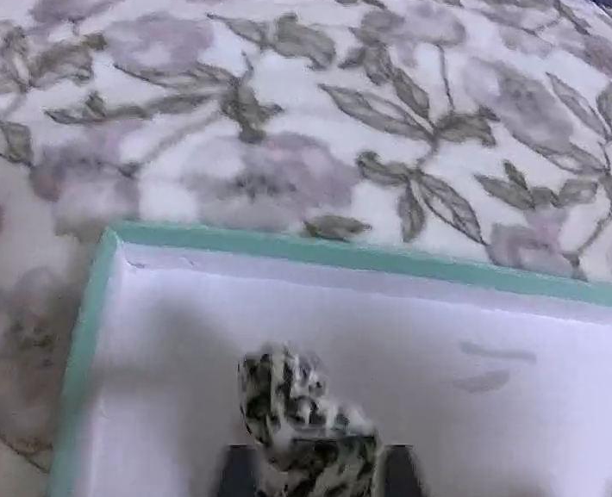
Question: please estimate depth for the leopard-print cloth seen at [307, 493]
Reply in plain English.
Answer: It's about 12.1 cm away.

Question: What distance separates the floral bed seen at [230, 96] from the camera? Reply in plain English.
Answer: Its depth is about 25.9 cm.

Question: For this image, is the tray seen at [402, 263] less than 10 cm away from the camera?
Answer: no

Question: What's the camera's distance to the point at [521, 71]? Reply in plain English.
Answer: Estimated at 30.6 cm.

Question: I need to know which of the point at [234, 195] and the point at [480, 424] is farther from the camera. Reply in plain English.
Answer: The point at [234, 195] is further.

Question: distance from camera to the point at [565, 193]? Reply in plain English.
Answer: It's 26.4 cm away.

Question: Of the two, the point at [76, 228] and the point at [279, 489], which is closest to the camera? Reply in plain English.
Answer: Looks like the point at [279, 489].

